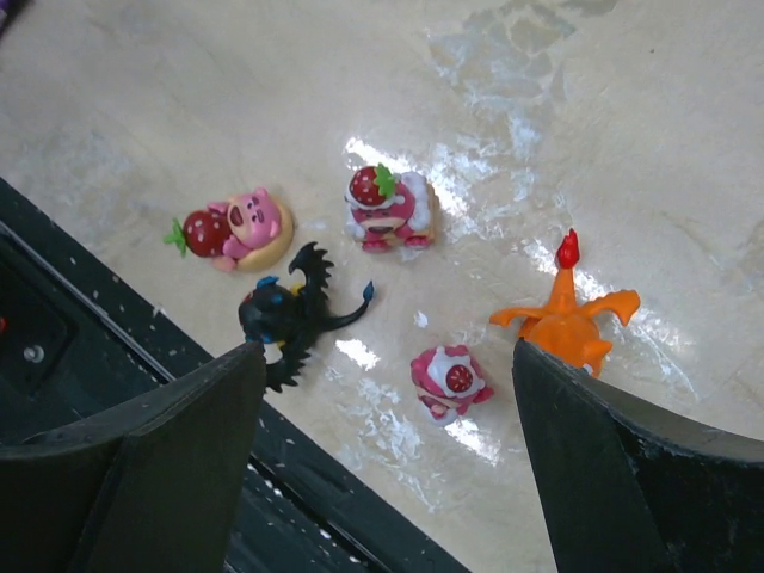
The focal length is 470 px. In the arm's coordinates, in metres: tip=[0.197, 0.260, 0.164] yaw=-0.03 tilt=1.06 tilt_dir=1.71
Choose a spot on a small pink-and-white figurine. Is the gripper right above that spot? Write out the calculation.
Small pink-and-white figurine: pixel (447, 376)
Spot straight below the gripper: (442, 357)
Gap right in the image ~ 0.003 m
Gap up in the image ~ -0.009 m
Image right, in the arm's axes = (cos(yaw), sin(yaw)) = (cos(-0.03), sin(-0.03)) = (1.000, -0.030)
Image up, in the arm's axes = (-sin(yaw), cos(yaw)) = (0.030, 1.000)
Move = gap right * image right + gap up * image up = 0.003 * (1.000, -0.030) + (-0.009) * (0.030, 1.000) = (0.003, -0.009) m
Goal = tip + move = (0.197, 0.260) + (0.003, -0.009) = (0.200, 0.251) m
Length of the move = sqrt(0.003**2 + (-0.009)**2) = 0.009 m
Lined up (within 0.02 m)? 0.009 < 0.02, so yes
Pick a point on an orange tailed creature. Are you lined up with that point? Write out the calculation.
Orange tailed creature: pixel (561, 327)
Spot straight below the gripper: (442, 357)
Gap right in the image ~ 0.058 m
Gap up in the image ~ 0.014 m
Image right, in the arm's axes = (cos(yaw), sin(yaw)) = (cos(-0.03), sin(-0.03)) = (1.000, -0.030)
Image up, in the arm's axes = (-sin(yaw), cos(yaw)) = (0.030, 1.000)
Move = gap right * image right + gap up * image up = 0.058 * (1.000, -0.030) + 0.014 * (0.030, 1.000) = (0.058, 0.012) m
Goal = tip + move = (0.197, 0.260) + (0.058, 0.012) = (0.255, 0.272) m
Length of the move = sqrt(0.058**2 + 0.012**2) = 0.059 m
Lined up (within 0.02 m)? 0.059 >= 0.02, so no
